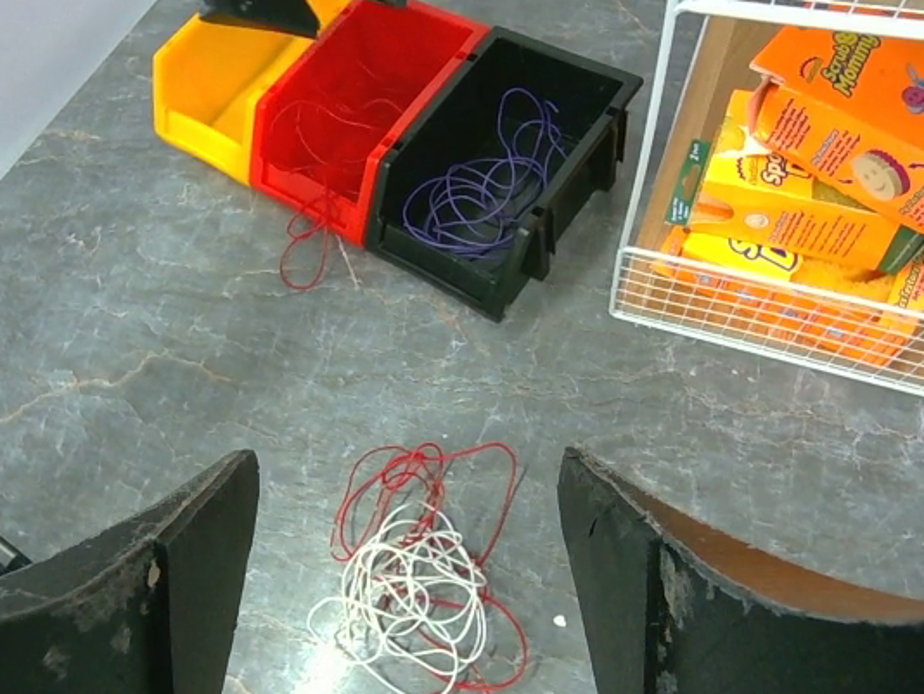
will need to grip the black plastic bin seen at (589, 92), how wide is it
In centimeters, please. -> Roughly 12.6 centimeters.
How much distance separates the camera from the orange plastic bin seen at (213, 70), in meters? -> Roughly 0.587 meters from the viewpoint.
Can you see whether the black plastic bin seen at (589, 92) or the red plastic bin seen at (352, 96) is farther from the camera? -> It would be the red plastic bin.
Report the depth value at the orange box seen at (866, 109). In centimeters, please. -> Approximately 31.9 centimeters.
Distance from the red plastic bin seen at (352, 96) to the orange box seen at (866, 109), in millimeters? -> Somewhere around 380 millimeters.
